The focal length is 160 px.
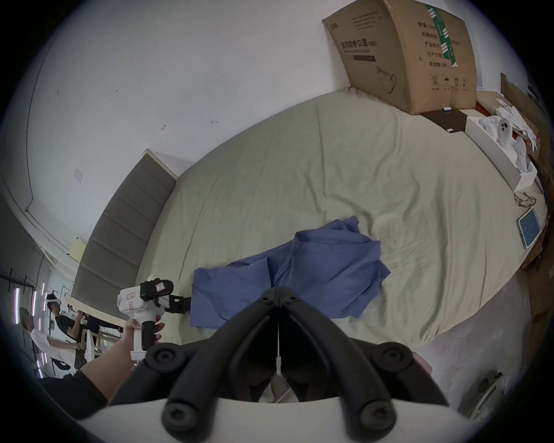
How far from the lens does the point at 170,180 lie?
112.0 centimetres

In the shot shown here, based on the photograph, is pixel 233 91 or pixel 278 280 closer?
pixel 278 280

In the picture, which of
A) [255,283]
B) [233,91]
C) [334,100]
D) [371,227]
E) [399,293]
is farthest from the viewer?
[233,91]

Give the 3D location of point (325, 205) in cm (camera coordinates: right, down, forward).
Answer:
(10.9, -3.6, 36.0)

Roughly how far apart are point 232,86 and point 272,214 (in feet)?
2.987

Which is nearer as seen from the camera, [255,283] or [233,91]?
[255,283]

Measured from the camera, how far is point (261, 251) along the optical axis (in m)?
0.373

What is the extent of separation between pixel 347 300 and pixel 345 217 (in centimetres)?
17.5

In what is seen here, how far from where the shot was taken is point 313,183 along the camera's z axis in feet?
1.362

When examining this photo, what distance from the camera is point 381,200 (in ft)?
0.991

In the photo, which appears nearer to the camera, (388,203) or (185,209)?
(388,203)

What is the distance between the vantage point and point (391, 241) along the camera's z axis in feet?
0.825

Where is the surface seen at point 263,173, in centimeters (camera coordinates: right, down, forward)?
(-4.7, -16.8, 55.0)

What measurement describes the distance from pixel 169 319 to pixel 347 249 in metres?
0.553

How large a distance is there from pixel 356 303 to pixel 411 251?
14.1 cm

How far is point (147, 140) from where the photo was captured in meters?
0.911

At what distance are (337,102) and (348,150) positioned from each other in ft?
1.548

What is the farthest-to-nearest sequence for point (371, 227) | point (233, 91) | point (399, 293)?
1. point (233, 91)
2. point (371, 227)
3. point (399, 293)

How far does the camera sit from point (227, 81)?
28.35 inches

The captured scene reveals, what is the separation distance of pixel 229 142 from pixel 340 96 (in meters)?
0.747

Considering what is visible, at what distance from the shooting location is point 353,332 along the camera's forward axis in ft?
0.673

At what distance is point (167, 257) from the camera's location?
0.579 meters

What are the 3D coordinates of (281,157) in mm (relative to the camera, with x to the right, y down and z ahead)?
(15, -227, 555)
